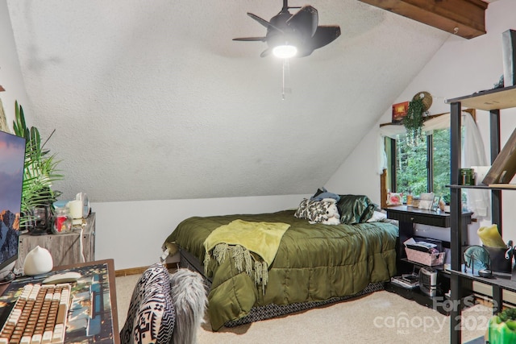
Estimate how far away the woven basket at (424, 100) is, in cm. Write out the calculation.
Edge pixels: (414, 95), (430, 107)
Actual span ~ 23.5 cm
Apparent span = sqrt((430 - 414)**2 + (107 - 95)**2) = 20 px
Focal length ~ 330 px
Depth = focal length * actual span / apparent span = 330 * 23.5 / 20 = 387.8 cm
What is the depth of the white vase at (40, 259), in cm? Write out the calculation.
Edge pixels: (23, 262), (53, 262)
Actual span ~ 13.3 cm
Apparent span = 53 - 23 = 30 px
Depth = focal length * actual span / apparent span = 330 * 13.3 / 30 = 146.3 cm
